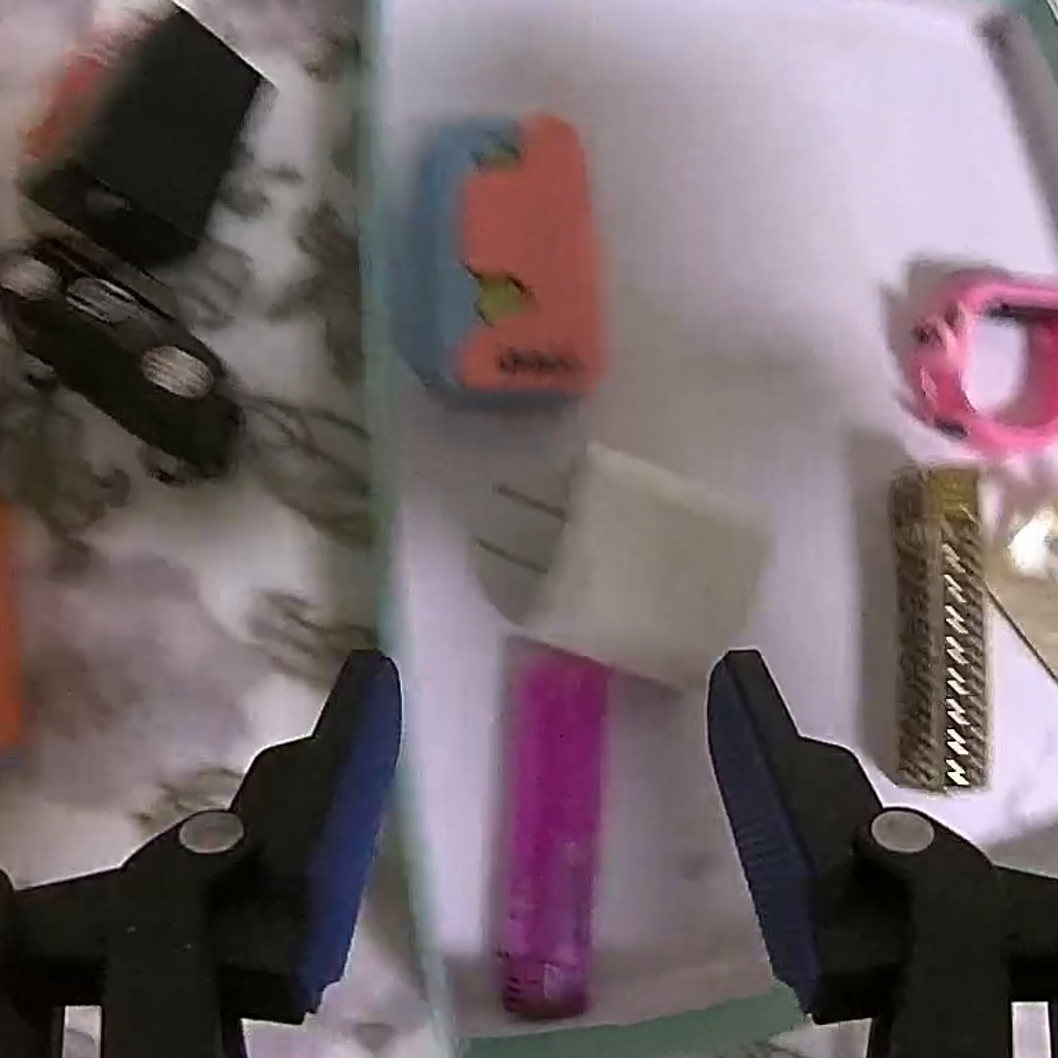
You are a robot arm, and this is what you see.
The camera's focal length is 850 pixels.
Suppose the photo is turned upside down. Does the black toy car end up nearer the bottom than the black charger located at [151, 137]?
No.

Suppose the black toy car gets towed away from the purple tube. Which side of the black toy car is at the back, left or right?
Right.

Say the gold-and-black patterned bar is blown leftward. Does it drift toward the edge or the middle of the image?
The middle.

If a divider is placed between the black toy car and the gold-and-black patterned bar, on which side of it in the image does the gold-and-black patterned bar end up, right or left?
Right.

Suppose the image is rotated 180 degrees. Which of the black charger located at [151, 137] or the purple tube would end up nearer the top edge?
The purple tube.

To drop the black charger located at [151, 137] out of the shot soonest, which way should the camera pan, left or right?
Right.

